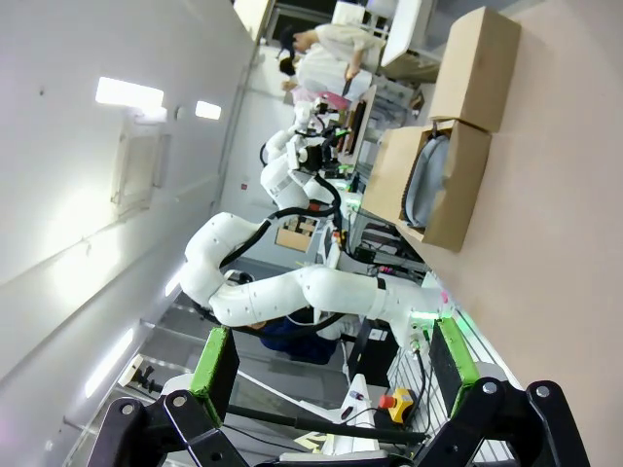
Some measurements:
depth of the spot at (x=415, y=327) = 92.1 centimeters
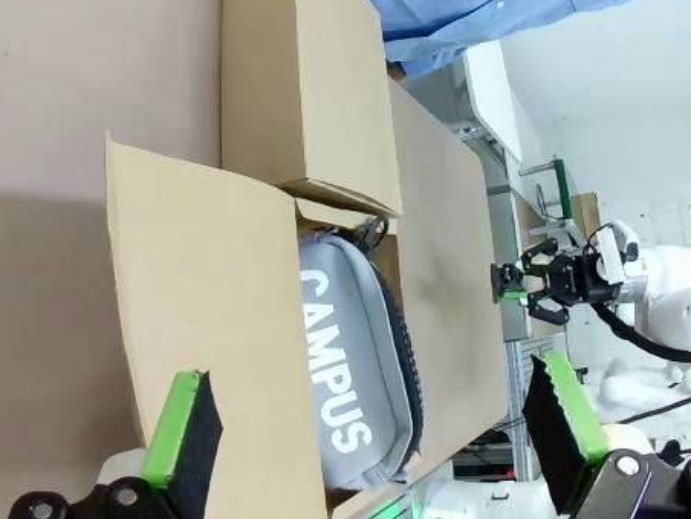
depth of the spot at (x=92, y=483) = 30.1 centimeters
